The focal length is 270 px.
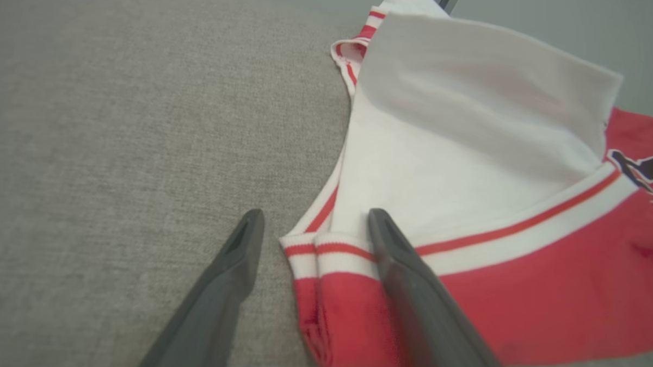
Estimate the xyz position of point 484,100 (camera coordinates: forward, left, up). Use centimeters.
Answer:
(13.2, -7.8, 4.1)

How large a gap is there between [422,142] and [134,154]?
12.9 centimetres

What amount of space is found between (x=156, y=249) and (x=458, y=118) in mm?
144

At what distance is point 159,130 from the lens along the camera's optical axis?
0.110 metres

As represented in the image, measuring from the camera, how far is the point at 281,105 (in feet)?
0.455

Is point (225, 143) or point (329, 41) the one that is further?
point (329, 41)

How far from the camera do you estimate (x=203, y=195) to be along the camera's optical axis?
96mm

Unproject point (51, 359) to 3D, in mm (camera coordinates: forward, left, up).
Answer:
(60, 70, -45)

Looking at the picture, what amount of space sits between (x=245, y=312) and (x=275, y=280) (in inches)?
0.52

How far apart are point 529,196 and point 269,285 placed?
129 mm

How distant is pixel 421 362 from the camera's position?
2.40 inches

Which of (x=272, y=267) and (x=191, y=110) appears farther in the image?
(x=191, y=110)

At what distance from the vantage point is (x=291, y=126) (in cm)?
13.1

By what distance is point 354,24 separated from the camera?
0.254 meters

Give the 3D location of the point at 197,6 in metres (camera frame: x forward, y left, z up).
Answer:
(0.194, 0.094, 0.129)

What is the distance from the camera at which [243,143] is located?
116 mm

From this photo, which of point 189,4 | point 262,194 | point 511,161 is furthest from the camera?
point 189,4

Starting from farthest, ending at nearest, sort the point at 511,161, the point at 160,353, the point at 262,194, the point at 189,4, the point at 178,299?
the point at 189,4 > the point at 511,161 > the point at 262,194 > the point at 178,299 > the point at 160,353

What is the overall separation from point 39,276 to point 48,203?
0.025 m

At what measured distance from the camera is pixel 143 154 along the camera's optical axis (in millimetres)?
101

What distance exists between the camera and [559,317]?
3.70 inches

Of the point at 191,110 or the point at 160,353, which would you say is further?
the point at 191,110
